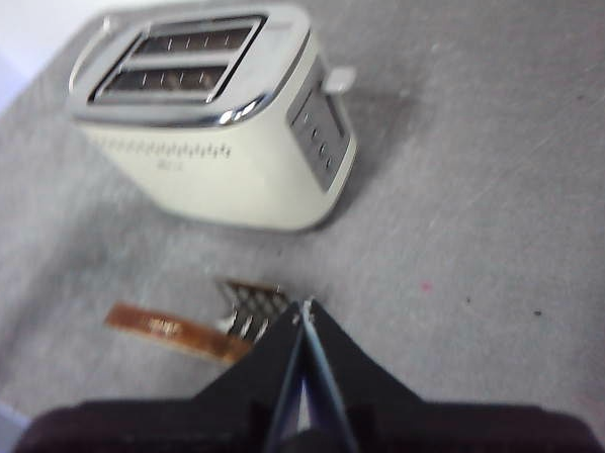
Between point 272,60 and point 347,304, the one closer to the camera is point 272,60.
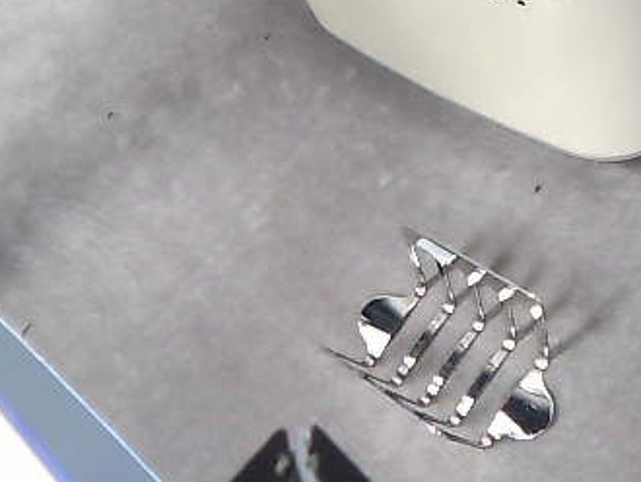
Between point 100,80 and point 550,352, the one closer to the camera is point 550,352.
